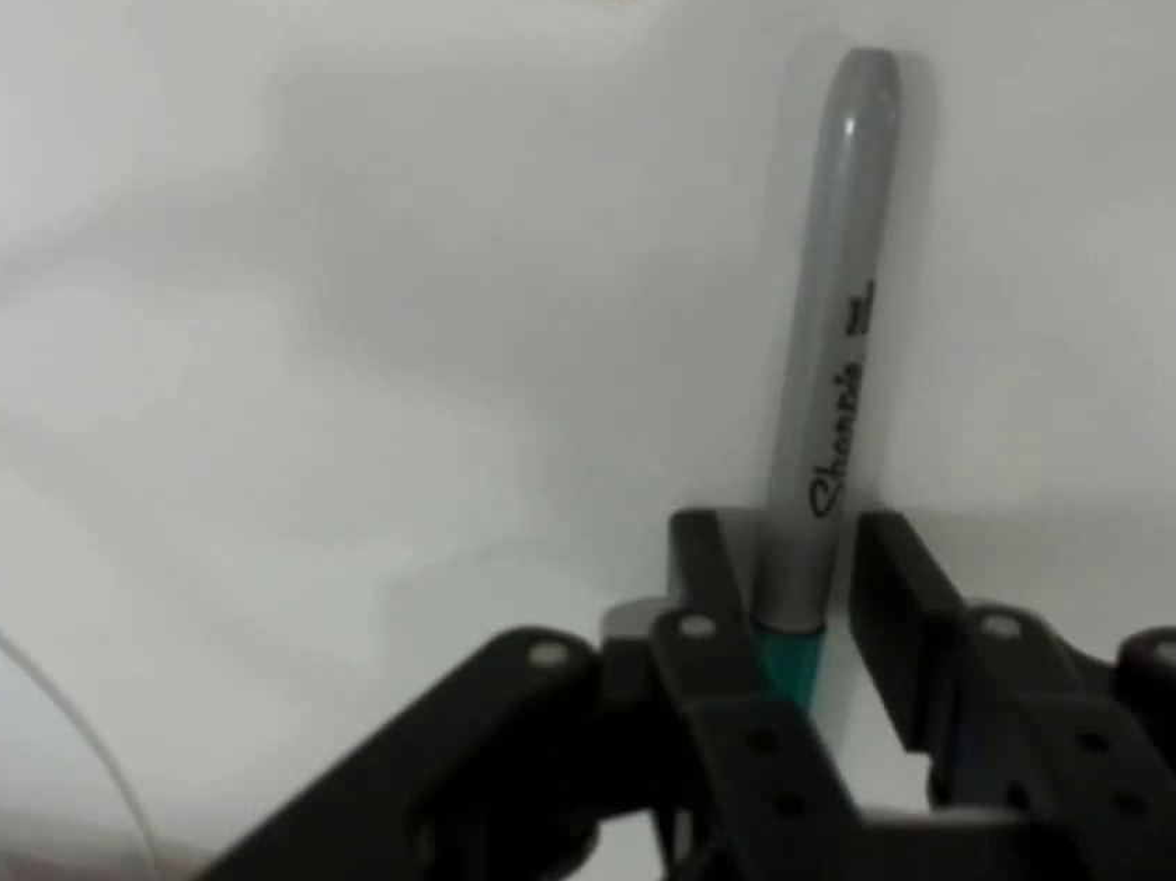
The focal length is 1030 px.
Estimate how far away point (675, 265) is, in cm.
15.3
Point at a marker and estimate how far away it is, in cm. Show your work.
Location: (845, 229)
Endpoints: (787, 370), (863, 381)
Size in pixels = sqrt((863 - 787)^2 + (381 - 370)^2) = 77 px
Actual size: about 1.1 cm
Distance = focal length * actual size / size in pixels = 1030 * 1.1 / 77 = 14.7 cm
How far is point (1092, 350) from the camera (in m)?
0.159
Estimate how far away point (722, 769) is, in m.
0.093
